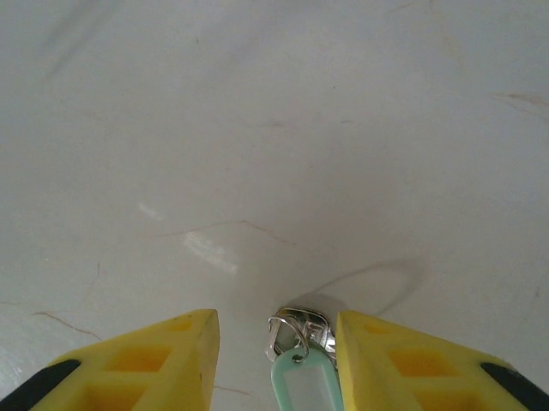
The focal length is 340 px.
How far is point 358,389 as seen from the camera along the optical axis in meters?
0.073

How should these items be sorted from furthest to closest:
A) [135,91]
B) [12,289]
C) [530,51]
[12,289]
[135,91]
[530,51]

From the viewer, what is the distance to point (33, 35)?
0.125m

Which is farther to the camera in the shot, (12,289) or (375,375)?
(12,289)

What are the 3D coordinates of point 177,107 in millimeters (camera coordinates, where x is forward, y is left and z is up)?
(117, 33, 34)

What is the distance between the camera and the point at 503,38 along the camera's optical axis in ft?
0.311

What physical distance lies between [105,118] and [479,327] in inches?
5.76

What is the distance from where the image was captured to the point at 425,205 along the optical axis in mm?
105

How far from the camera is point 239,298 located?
121mm

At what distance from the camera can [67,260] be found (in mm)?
134

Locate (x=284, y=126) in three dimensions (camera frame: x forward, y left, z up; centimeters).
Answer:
(11.0, -0.4, 2.6)

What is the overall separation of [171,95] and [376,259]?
0.292 feet

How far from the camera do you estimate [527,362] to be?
4.09 inches

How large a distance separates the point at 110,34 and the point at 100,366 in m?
0.110

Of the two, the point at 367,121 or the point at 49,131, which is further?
the point at 49,131

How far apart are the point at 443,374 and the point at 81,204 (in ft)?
0.425

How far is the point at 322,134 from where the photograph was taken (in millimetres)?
108
